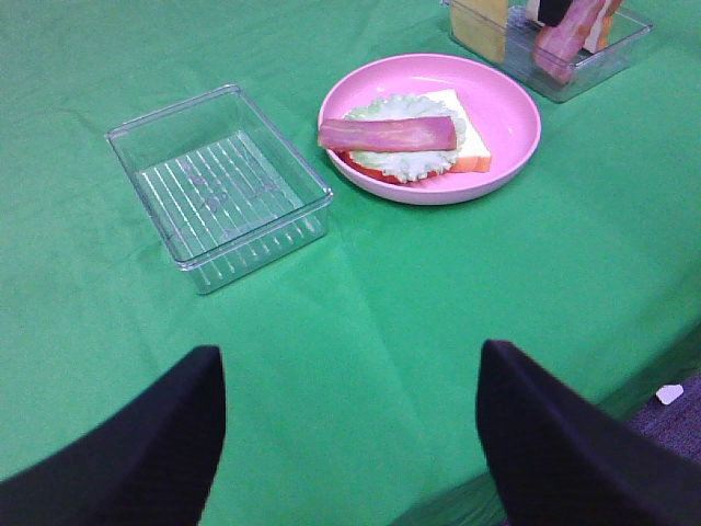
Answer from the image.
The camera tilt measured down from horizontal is 52°.
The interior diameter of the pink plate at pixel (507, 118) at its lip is 199 mm.
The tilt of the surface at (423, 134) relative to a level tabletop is 14°.
